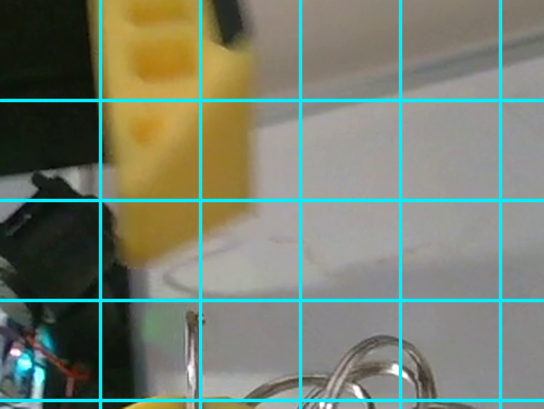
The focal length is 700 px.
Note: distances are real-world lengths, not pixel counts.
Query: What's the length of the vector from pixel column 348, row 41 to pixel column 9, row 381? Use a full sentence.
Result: In the real scene, pixel column 348, row 41 and pixel column 9, row 381 are separated by 49.2 centimetres, point to point.
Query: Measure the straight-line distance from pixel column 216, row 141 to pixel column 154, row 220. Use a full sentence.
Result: As the crow flies, pixel column 216, row 141 to pixel column 154, row 220 is 1.6 centimetres.
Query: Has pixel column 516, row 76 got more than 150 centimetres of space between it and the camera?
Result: No
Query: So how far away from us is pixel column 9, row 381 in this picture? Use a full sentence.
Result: Pixel column 9, row 381 is at a depth of 51.6 centimetres.
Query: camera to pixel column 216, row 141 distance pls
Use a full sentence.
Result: The distance from the camera to pixel column 216, row 141 is 10.5 centimetres.
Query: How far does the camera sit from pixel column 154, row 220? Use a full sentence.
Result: The camera depth at pixel column 154, row 220 is 9.8 centimetres.
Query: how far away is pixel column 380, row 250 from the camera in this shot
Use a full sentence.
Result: Pixel column 380, row 250 has a depth from the camera of 56.0 centimetres.
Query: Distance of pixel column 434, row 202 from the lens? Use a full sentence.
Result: Relative to the camera, pixel column 434, row 202 sits at a depth of 58.6 centimetres.
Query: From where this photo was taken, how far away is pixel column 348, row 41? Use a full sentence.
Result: The picture puts pixel column 348, row 41 at a depth of 76.7 centimetres.
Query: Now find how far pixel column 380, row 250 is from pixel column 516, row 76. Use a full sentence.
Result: The distance from pixel column 516, row 76 to pixel column 380, row 250 is 24.8 centimetres.
